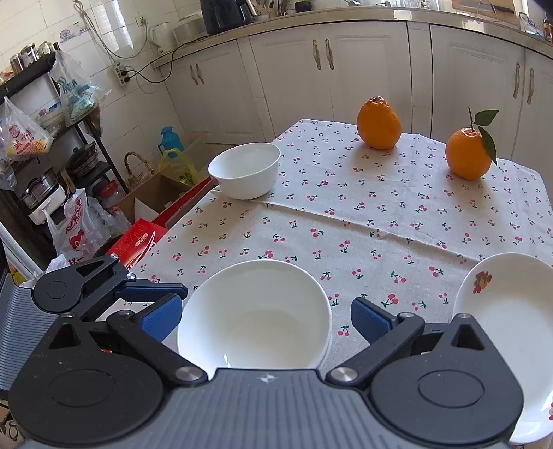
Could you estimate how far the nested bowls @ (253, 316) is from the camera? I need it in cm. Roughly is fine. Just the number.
18
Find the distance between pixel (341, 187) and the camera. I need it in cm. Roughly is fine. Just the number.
38
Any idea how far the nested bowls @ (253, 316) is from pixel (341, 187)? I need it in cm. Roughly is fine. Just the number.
26
